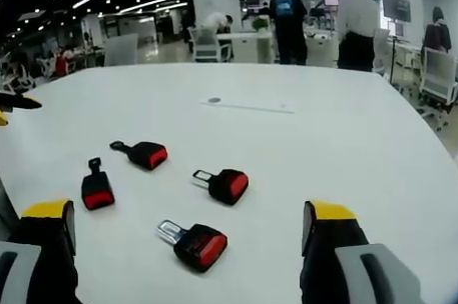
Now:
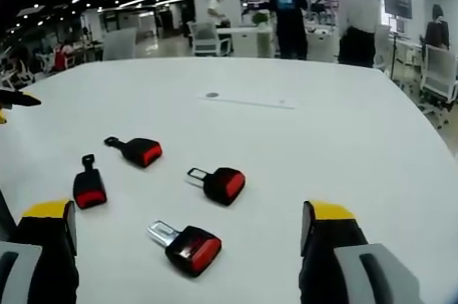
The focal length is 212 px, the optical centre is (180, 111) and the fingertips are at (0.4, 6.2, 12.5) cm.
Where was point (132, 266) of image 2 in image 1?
[141, 264]
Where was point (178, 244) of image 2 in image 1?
[186, 241]
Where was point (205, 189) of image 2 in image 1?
[210, 190]
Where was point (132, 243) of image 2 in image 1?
[140, 242]
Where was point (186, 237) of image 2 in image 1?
[194, 234]
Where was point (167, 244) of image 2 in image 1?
[175, 242]
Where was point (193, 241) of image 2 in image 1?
[200, 238]
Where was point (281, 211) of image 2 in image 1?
[283, 211]
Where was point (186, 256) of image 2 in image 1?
[194, 252]
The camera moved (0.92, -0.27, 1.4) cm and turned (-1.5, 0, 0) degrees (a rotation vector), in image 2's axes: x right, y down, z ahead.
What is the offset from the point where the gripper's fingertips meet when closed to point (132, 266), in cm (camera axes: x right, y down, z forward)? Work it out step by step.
In image 1: (141, 264)
Lens distortion: too large to triangulate
Depth ≈ 20.1 cm
Right of the camera ≈ -5.8 cm
Down from the camera ≈ 18.7 cm
Offset = (right, down, depth) − fingertips = (-5.8, 18.7, 20.1) − (0.4, 6.2, 12.5) = (-6.2, 12.5, 7.6) cm
Would the fingertips close on that exact spot? no
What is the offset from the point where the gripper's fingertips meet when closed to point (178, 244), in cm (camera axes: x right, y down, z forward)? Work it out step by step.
In image 1: (186, 241)
Lens distortion: noticeable, but triangulation still works here
With the camera's turn undone = (186, 241) rotated by (1.5, 0, 0) degrees = (186, 233)
Disparity in y = 233 − 244 = -11 px
Pixels from centre = 233 − 111 = 122 px
Depth = (focal length × move down − pixels from centre × move ahead) ÷ disparity = (212 × (-0.27) − 122 × 1.4) ÷ (-11) = (-57.24 − 170.8) ÷ (-11) = -228.04 ÷ (-11) = 20.7 cm
Right of the camera ≈ -0.2 cm
Down from the camera ≈ 15.1 cm
Offset = (right, down, depth) − fingertips = (-0.2, 15.1, 20.7) − (0.4, 6.2, 12.5) = (-0.6, 8.9, 8.2) cm
Would the fingertips close on that exact spot? no
